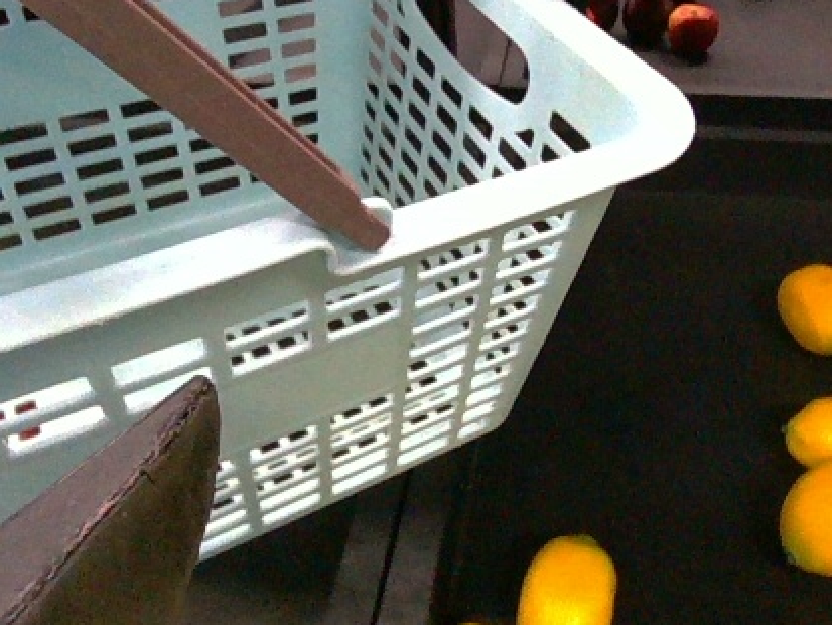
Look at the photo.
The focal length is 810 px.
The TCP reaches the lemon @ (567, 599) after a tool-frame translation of 1.6 inches right, 13.3 inches down and 8.4 inches forward.
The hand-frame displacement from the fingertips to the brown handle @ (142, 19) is 2.9 inches left, 1.1 inches up and 3.0 inches forward.
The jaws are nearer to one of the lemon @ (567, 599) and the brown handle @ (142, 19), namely the brown handle.
